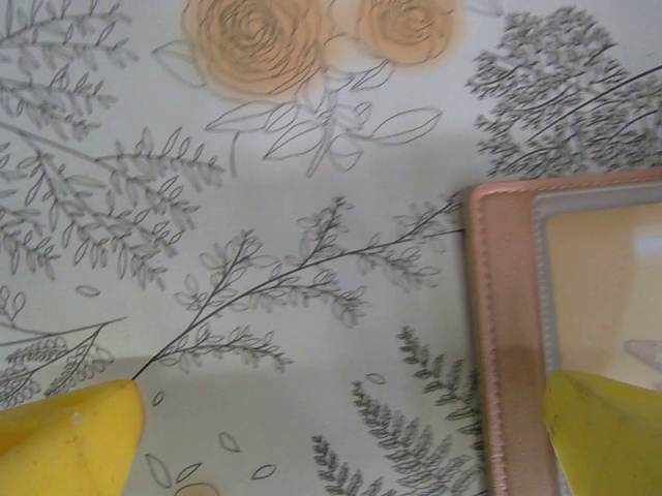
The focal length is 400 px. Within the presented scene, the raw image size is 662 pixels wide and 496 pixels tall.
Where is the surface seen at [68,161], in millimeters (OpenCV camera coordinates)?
(-70, -23, 105)

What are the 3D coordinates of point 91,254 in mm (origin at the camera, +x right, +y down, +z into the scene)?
(-64, 2, 105)

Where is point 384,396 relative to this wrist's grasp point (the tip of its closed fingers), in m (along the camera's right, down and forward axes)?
(0.012, 0.006, 0.017)

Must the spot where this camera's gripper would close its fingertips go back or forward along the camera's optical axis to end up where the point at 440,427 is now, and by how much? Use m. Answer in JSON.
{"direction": "forward", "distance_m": 0.018}

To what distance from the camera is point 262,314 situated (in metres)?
0.109

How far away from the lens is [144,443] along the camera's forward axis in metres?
0.106

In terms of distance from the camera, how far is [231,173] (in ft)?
0.356

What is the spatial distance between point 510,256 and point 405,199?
0.034 metres

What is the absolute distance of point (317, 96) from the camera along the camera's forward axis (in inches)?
4.35

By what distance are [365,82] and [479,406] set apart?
3.79 inches

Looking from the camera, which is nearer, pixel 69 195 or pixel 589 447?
pixel 589 447

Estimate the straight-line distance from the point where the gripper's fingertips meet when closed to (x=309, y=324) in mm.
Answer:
22

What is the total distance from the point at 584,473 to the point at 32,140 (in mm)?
151

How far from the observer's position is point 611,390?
7.9 centimetres

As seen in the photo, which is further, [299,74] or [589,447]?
[299,74]

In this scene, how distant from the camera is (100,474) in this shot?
0.080 meters

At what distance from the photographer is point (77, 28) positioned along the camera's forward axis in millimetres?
106

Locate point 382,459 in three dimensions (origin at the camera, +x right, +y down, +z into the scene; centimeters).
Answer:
(1.3, 5.8, 11.0)

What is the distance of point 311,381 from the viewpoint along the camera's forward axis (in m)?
0.109

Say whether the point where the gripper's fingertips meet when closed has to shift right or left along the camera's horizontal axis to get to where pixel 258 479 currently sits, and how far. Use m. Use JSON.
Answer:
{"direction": "left", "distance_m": 0.022}

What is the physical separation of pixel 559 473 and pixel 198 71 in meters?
0.150

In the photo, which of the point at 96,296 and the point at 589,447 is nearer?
the point at 589,447

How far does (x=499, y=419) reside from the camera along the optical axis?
11.1 centimetres

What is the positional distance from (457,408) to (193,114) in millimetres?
109

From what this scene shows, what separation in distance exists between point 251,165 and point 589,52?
4.07 inches
